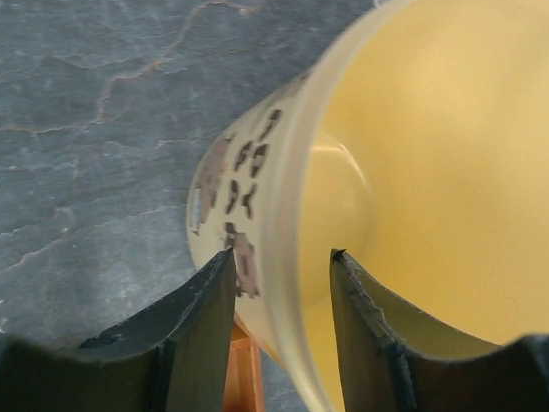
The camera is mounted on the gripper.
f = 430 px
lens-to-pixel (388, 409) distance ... 6.3 centimeters
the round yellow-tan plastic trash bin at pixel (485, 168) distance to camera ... 30.2 centimeters
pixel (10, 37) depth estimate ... 32.4 centimeters
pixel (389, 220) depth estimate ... 39.5 centimeters
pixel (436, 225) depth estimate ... 34.6 centimeters
